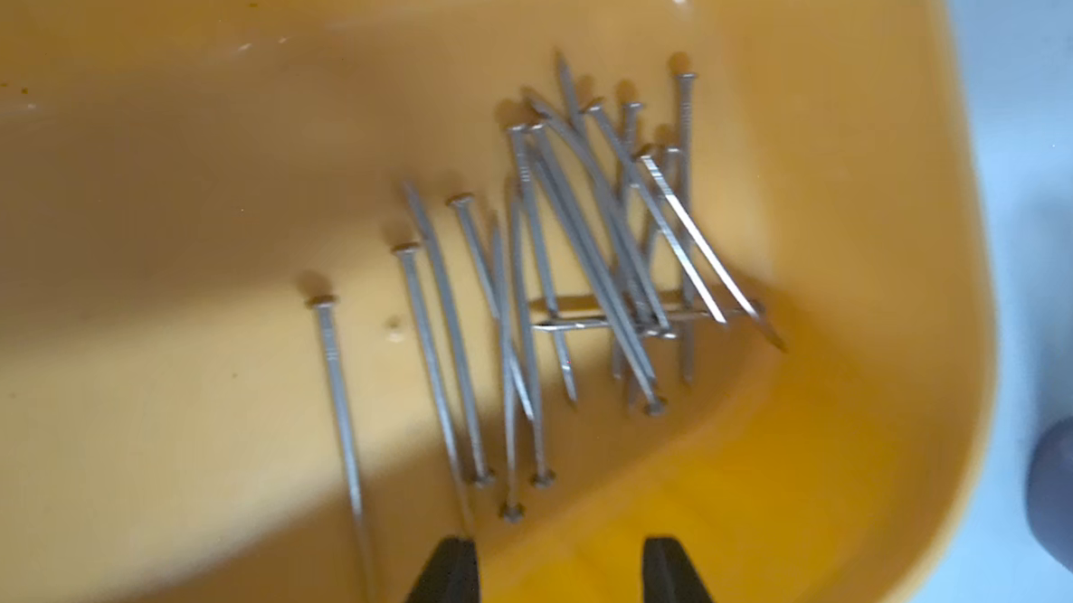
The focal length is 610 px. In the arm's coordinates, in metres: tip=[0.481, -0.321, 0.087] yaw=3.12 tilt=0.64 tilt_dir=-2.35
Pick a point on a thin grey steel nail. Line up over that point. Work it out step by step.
Thin grey steel nail: pixel (406, 251)
Going straight down, the gripper lands at: (455, 431)
Error right in the picture ≈ -0.012 m
Error up in the picture ≈ 0.043 m
Picture right, in the arm's axes = (cos(yaw), sin(yaw)) = (cos(3.12), sin(3.12)) = (-1.000, 0.022)
Picture up, in the arm's axes = (-sin(yaw), cos(yaw)) = (-0.022, -1.000)
Move = error right × picture right + error up × picture up = -0.012 × (-1.000, 0.022) + 0.043 × (-0.022, -1.000) = (0.011, -0.043) m
Target = tip + move = (0.481, -0.321) + (0.011, -0.043) = (0.492, -0.364) m
Distance to move = √(0.011² + (-0.043)²) = 0.044 m
Lined up to begin with (within 0.02 m)? 0.044 ≥ 0.02, so no
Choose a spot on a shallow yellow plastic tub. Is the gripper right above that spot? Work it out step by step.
Shallow yellow plastic tub: pixel (104, 41)
Going straight down, the gripper lands at: (455, 431)
Error right in the picture ≈ -0.068 m
Error up in the picture ≈ 0.082 m
Picture right, in the arm's axes = (cos(yaw), sin(yaw)) = (cos(3.12), sin(3.12)) = (-1.000, 0.022)
Picture up, in the arm's axes = (-sin(yaw), cos(yaw)) = (-0.022, -1.000)
Move = error right × picture right + error up × picture up = -0.068 × (-1.000, 0.022) + 0.082 × (-0.022, -1.000) = (0.066, -0.083) m
Target = tip + move = (0.481, -0.321) + (0.066, -0.083) = (0.547, -0.404) m
Distance to move = √(0.066² + (-0.083)²) = 0.106 m
Lined up (within 0.02 m)? 0.106 ≥ 0.02, so no
